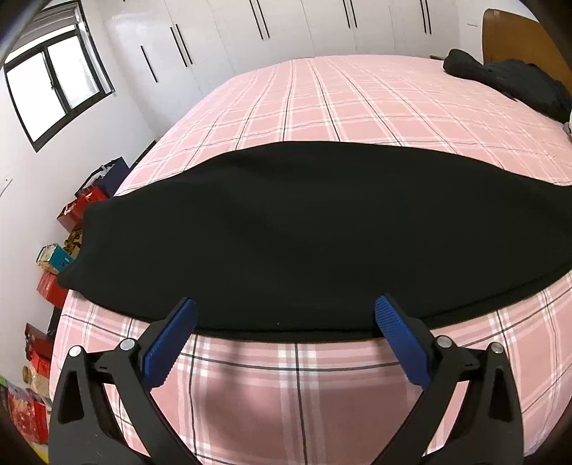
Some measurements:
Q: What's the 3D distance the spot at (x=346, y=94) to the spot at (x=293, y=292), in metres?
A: 0.452 m.
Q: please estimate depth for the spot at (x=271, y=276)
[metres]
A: 0.164 m.
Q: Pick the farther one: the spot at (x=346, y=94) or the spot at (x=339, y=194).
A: The spot at (x=346, y=94).
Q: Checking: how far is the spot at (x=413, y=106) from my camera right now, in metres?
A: 0.324 m.
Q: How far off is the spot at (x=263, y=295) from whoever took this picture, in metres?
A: 0.156 m.
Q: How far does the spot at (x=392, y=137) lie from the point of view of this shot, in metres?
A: 0.259 m.
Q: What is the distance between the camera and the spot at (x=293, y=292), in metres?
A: 0.152 m.
